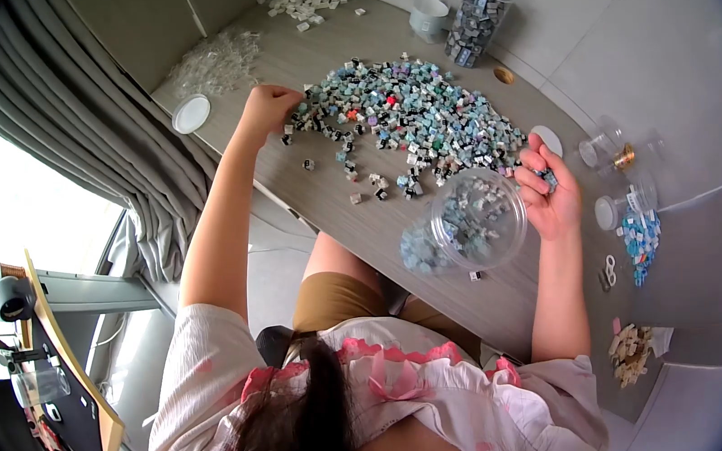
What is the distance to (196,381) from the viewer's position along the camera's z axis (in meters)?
0.190

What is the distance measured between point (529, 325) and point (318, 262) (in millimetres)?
451

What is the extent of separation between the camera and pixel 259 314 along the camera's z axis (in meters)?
1.130

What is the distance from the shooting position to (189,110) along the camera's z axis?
0.422m

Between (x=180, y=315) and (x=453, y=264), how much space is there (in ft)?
1.209

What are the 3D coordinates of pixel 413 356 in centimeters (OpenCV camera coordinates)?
(6.1, 15.4, 29.7)

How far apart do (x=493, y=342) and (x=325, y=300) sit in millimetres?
324

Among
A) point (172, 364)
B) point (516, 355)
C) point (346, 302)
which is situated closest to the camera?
point (172, 364)

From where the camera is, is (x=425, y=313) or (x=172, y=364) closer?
(x=172, y=364)

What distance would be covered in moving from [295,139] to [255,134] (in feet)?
0.288

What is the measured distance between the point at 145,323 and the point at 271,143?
149.5 cm

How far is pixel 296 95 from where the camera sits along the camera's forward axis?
0.388 meters

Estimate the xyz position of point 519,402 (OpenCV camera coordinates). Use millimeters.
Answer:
(142, 161, 183)

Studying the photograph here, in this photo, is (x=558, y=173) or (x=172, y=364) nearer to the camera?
(x=172, y=364)

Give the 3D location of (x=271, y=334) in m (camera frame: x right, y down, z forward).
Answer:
(-0.156, 0.191, 0.442)

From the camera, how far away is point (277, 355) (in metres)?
0.410

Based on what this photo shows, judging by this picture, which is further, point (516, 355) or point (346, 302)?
point (346, 302)

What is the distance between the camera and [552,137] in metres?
0.425

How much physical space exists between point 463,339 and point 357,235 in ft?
1.007

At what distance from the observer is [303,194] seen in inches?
15.97

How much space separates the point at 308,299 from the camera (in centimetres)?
54.7

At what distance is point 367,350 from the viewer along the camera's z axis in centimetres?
27.6

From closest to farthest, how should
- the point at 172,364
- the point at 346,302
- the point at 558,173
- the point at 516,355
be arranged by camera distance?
the point at 172,364 → the point at 558,173 → the point at 516,355 → the point at 346,302
